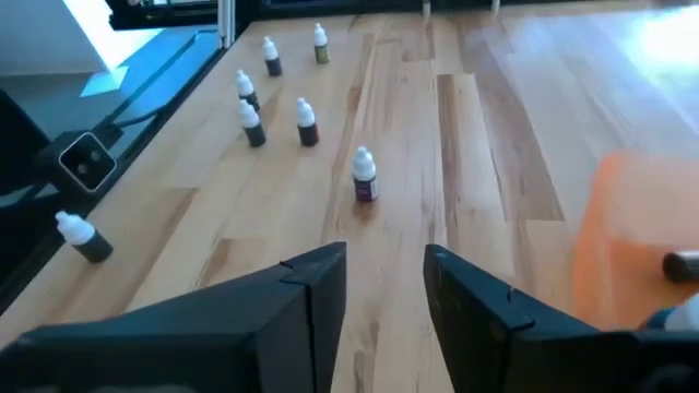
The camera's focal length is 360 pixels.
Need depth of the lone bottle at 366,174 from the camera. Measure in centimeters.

~27.6 centimeters.

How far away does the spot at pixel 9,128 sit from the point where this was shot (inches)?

~55.2 inches.

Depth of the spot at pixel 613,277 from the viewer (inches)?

~9.1 inches.

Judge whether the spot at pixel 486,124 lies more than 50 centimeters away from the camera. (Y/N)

N.

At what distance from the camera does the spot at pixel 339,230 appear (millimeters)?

~279 millimeters.

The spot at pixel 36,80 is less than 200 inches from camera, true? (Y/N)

Y.

